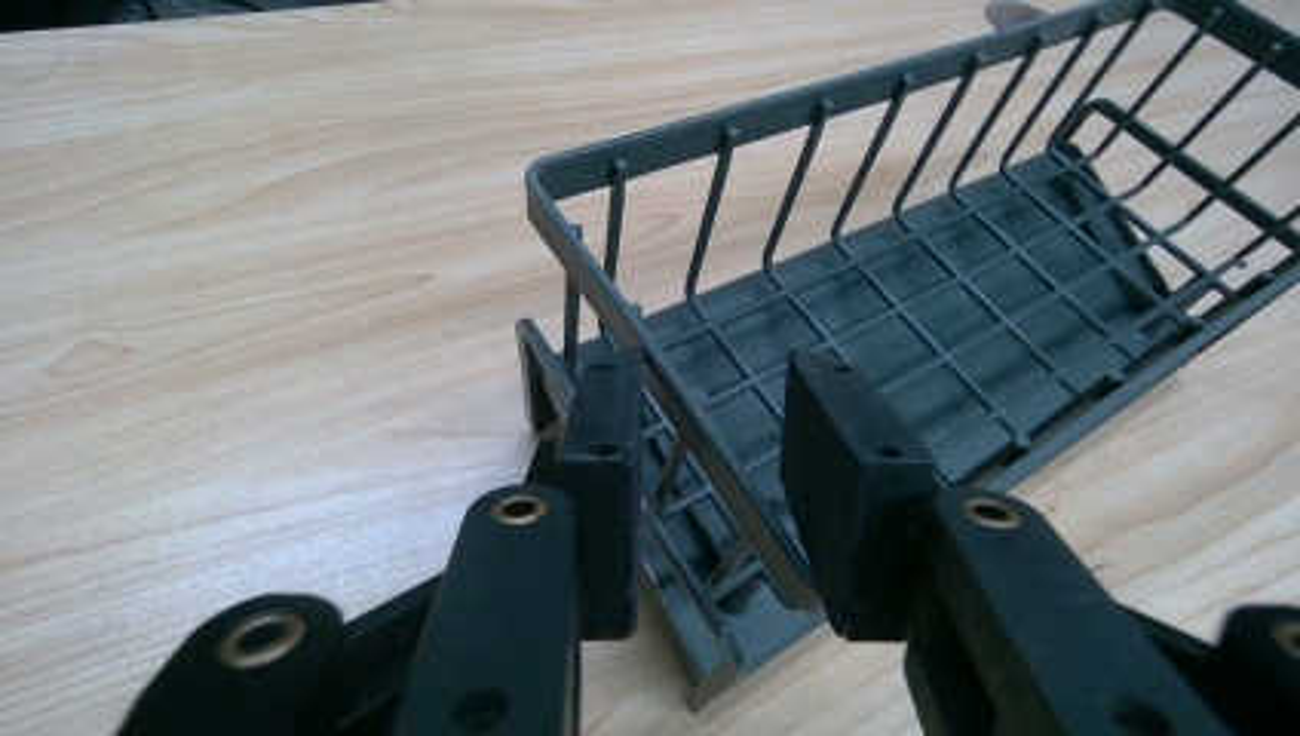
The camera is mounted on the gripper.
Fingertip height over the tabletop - 9 cm
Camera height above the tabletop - 19 cm
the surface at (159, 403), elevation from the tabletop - 0 cm
